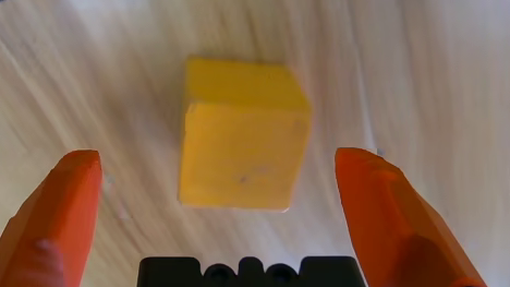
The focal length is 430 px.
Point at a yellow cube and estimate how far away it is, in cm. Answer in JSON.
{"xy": [247, 109], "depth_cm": 13.1}
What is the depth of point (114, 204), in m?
0.198
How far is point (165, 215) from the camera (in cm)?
20.2
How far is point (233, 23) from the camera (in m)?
0.155
